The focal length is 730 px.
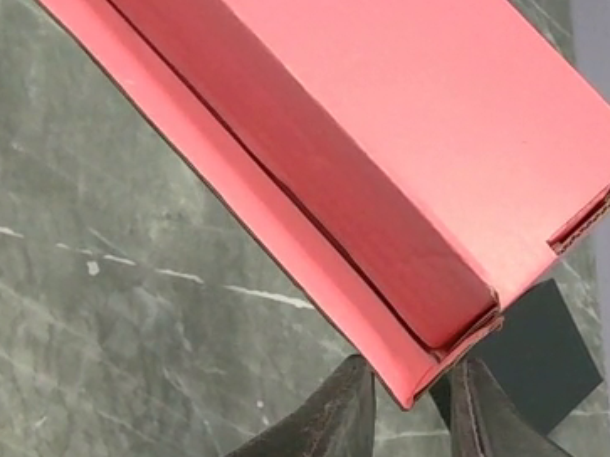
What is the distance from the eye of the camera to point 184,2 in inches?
6.29

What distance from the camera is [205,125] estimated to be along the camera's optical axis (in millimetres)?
163

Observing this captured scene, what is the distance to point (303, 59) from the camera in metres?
0.151

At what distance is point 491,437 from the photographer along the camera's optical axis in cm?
9.2

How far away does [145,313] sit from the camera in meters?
0.432

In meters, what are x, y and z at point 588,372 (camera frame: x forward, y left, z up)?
(0.574, -0.237, -0.120)

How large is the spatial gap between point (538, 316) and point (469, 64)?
43.8cm

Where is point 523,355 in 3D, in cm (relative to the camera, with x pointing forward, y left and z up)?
(54.1, -16.9, -9.8)

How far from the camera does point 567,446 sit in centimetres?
56.6

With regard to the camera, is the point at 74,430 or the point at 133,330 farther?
the point at 133,330

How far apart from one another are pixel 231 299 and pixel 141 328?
0.058m

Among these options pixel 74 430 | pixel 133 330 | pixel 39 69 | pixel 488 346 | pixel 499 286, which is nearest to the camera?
pixel 499 286

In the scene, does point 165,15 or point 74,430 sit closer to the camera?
point 165,15

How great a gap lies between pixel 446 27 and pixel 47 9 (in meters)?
0.085

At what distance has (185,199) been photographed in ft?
1.544

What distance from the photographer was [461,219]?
141 mm

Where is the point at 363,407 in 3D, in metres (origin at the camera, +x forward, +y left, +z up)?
(0.123, -0.010, -0.031)

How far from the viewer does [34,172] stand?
0.430 metres

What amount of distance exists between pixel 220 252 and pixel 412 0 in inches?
12.34

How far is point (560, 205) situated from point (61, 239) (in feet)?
1.076

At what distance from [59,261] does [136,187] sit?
0.214 ft

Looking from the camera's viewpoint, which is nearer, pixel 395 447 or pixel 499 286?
pixel 499 286

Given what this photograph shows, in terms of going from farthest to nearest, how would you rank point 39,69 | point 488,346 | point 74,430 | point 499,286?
point 488,346 > point 39,69 > point 74,430 > point 499,286
